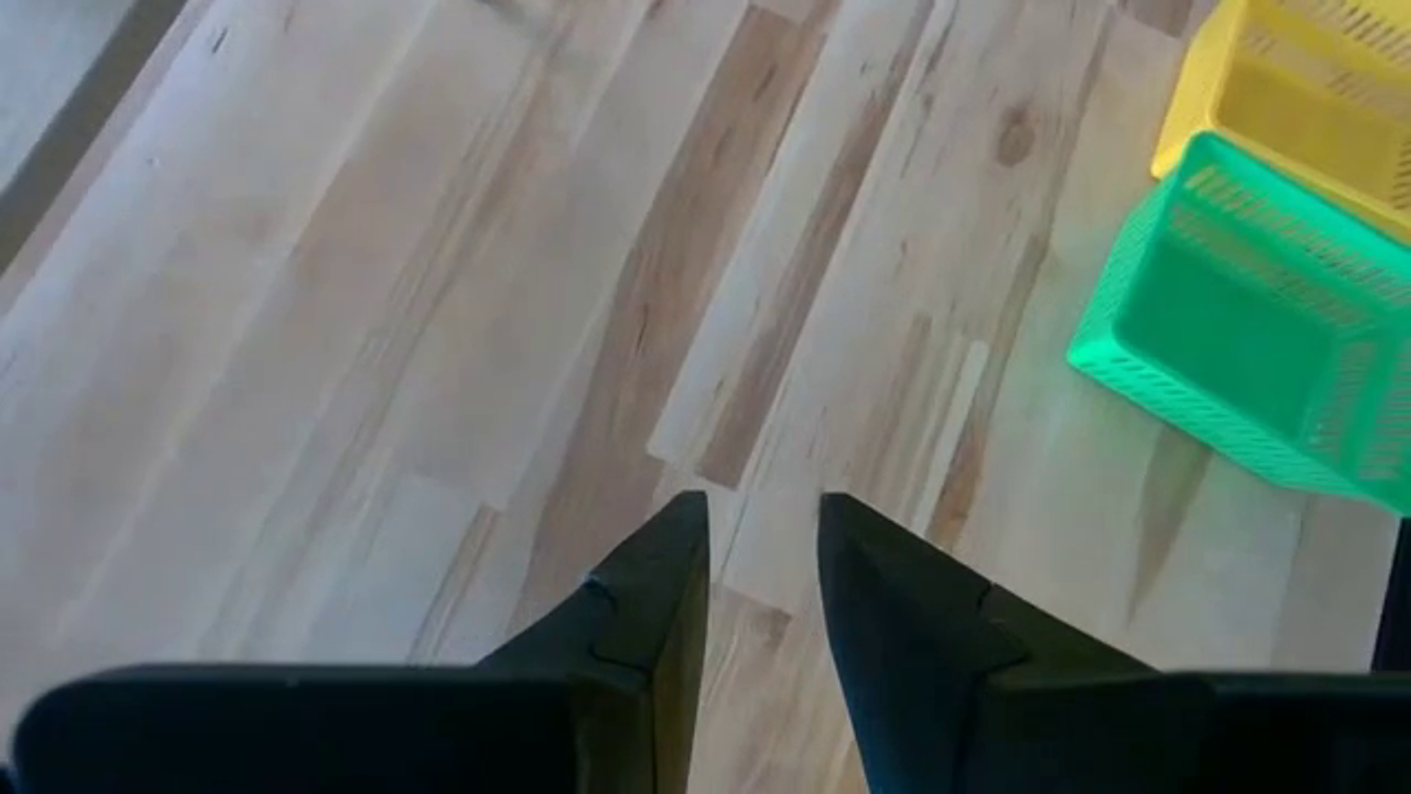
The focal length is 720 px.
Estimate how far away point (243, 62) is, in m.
0.33
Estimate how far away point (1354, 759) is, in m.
0.04
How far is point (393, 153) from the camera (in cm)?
33.1
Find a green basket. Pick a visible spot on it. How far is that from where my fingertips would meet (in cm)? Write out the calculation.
Where the fingertips would meet: at (777, 528), depth ~ 11.0 cm
Green basket: at (1246, 320), depth ~ 36.0 cm
Ahead = object depth - fingertip depth = 36.0 - 11.0 = 25.0 cm
Right of the fingertips ~ 26.3 cm
Down from the fingertips ~ -6.1 cm
Distance = sqrt(ahead**2 + right**2 + down**2) = sqrt(25.0**2 + 26.3**2 + (-6.1)**2) = 36.8 cm
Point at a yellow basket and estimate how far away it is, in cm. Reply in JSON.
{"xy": [1295, 73], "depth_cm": 38.8}
